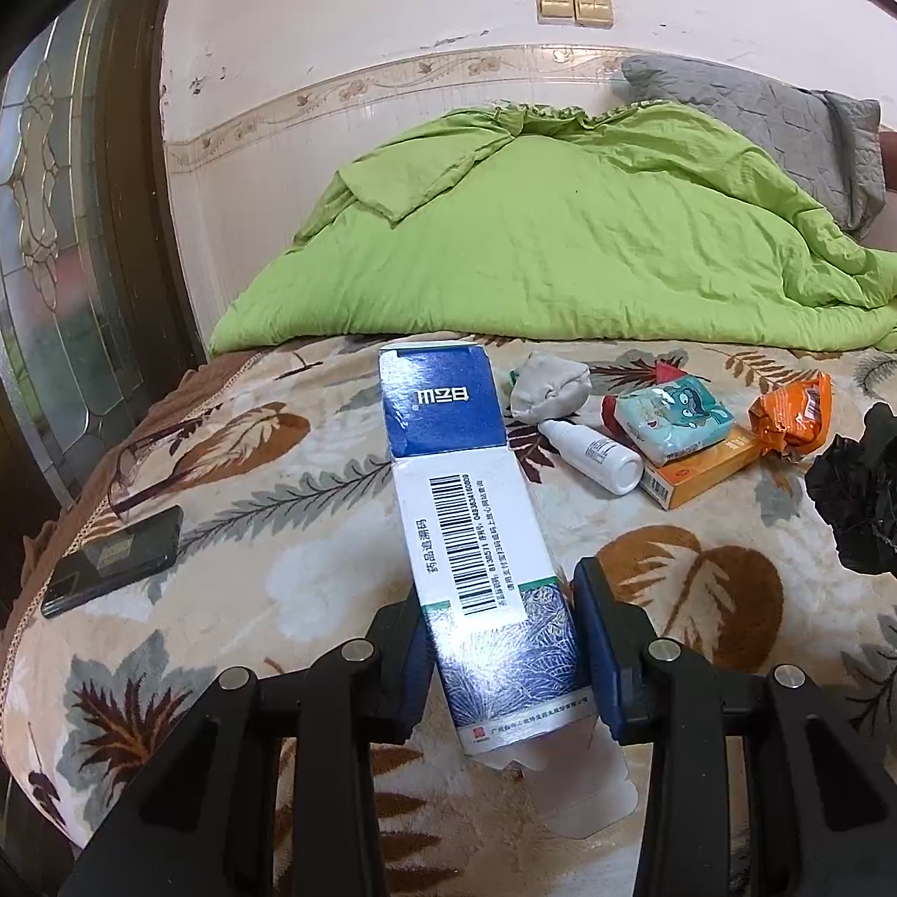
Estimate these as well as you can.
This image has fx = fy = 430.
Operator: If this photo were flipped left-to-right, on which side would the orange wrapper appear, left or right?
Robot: left
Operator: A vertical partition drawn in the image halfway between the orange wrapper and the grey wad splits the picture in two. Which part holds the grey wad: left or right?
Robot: left
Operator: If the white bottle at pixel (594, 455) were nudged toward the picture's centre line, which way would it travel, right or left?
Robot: left
